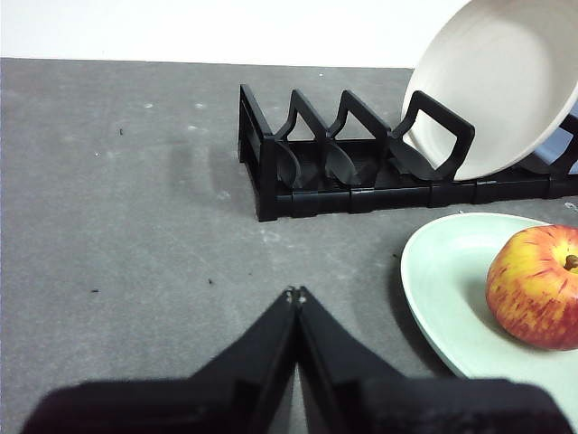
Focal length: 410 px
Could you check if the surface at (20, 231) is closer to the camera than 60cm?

Yes.

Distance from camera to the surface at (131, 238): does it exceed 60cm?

No.

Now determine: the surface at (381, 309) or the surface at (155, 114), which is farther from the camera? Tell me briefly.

The surface at (155, 114), by depth.

